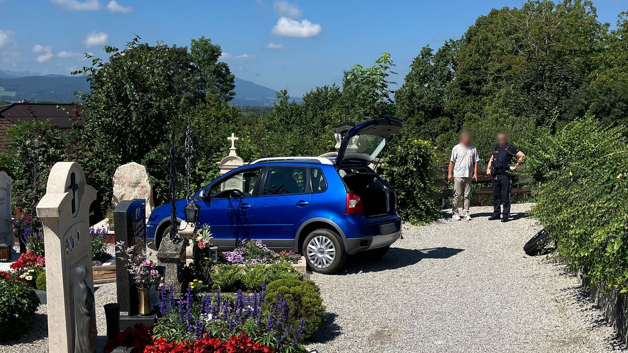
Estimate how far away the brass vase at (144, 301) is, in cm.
561.3
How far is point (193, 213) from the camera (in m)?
7.168
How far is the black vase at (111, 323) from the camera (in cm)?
523.4
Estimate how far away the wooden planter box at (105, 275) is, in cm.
809.4
